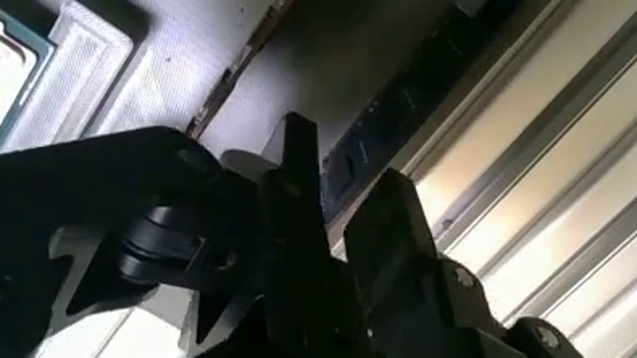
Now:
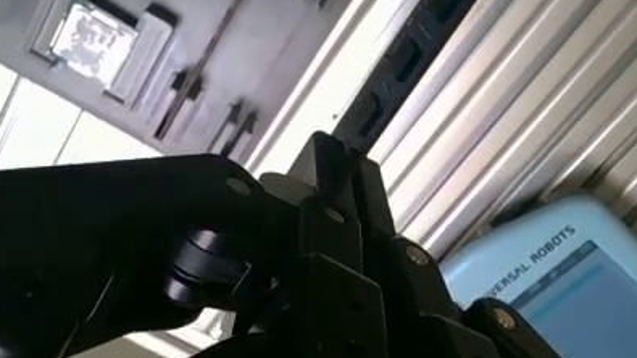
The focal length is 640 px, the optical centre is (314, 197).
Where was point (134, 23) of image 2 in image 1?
[46, 25]
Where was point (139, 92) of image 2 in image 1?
hidden
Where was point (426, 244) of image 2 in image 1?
out of view
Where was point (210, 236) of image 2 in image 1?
moved
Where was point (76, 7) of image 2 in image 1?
out of view
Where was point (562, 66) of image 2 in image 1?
out of view
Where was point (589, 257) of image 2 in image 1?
out of view
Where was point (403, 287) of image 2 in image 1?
on the gripper
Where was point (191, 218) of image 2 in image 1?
on the gripper
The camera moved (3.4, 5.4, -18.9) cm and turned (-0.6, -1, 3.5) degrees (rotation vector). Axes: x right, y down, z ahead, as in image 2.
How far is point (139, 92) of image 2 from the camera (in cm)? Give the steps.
In image 1: hidden, so can't triangulate
Estimated depth ~ 35.0 cm
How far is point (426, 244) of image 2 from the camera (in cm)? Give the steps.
In image 1: out of view, so can't triangulate
Estimated depth ~ 41.5 cm
